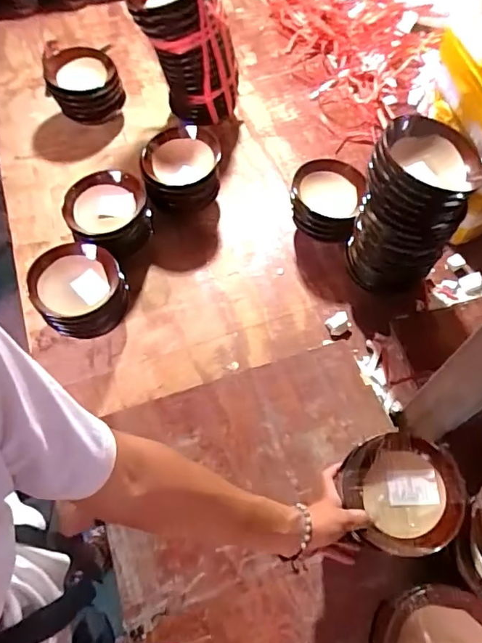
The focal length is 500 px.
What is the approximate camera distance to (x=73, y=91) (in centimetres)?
116.2

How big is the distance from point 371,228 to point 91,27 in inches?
43.32

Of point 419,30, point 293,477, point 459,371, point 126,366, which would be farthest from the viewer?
point 419,30

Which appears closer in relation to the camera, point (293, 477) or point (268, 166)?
point (293, 477)

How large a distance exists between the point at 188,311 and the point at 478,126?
624 millimetres

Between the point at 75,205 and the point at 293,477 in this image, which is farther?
the point at 75,205

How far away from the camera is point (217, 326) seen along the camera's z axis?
1020 millimetres

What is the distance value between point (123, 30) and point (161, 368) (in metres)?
1.065

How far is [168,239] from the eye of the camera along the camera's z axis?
3.746 ft

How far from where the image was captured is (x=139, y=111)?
1.330 m

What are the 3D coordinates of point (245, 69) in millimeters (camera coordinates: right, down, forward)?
(13, -679, 1350)

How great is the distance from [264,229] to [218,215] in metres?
0.111

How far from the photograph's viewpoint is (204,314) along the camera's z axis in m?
1.032

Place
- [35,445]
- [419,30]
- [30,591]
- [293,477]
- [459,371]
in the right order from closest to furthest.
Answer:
[35,445], [30,591], [459,371], [293,477], [419,30]

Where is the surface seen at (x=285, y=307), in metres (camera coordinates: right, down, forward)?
(0.092, -0.029, 1.031)

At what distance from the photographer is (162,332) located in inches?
39.85

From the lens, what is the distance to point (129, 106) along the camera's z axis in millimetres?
1349

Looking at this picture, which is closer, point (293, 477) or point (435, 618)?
point (435, 618)

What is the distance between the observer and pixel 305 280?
1.061m

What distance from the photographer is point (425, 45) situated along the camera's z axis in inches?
49.60

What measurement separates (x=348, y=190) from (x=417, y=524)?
646 mm

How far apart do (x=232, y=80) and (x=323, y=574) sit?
1.024 metres

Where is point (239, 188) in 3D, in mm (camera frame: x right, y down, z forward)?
(-4, -312, 1176)
